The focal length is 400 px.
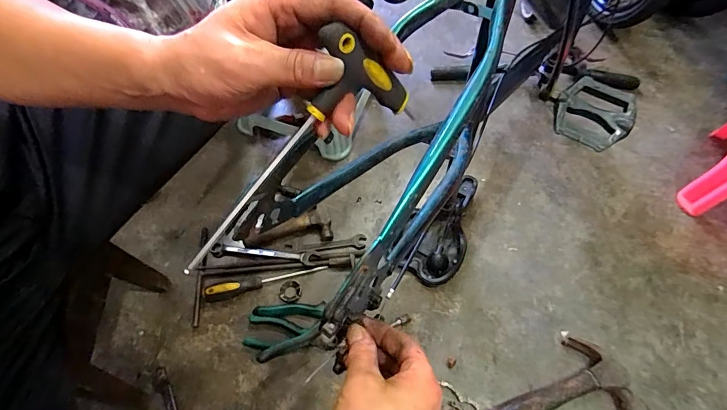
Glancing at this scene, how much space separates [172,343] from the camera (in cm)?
69.6

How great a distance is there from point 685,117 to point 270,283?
1.052 m

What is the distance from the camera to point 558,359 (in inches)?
26.94

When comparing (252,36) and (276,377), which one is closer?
(252,36)

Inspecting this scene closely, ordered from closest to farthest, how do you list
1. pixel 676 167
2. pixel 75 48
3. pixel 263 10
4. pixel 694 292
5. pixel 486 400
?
pixel 263 10, pixel 75 48, pixel 486 400, pixel 694 292, pixel 676 167

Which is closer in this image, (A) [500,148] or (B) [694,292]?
(B) [694,292]

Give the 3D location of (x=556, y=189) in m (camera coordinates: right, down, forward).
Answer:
(0.420, -0.034, 0.867)

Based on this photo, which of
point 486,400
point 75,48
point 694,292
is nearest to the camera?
point 75,48

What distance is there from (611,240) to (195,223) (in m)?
0.841

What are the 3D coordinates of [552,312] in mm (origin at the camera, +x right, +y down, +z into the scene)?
(342, 194, 719)

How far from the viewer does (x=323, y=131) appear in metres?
0.287

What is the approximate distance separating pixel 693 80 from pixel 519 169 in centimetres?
57.8

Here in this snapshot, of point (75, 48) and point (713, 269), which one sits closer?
point (75, 48)

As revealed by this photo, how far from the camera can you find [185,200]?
855mm

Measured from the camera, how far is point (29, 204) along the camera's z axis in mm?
357

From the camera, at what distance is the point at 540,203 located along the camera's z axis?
853 mm

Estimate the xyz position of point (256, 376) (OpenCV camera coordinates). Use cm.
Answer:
(-18.1, 28.8, 67.1)

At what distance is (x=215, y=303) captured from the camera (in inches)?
28.74

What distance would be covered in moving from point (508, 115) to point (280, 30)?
0.839 meters

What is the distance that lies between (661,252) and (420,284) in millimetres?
481

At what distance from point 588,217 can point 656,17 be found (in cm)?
76.7

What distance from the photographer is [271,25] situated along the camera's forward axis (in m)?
0.254

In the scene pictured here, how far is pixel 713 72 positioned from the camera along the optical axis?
105.6 centimetres
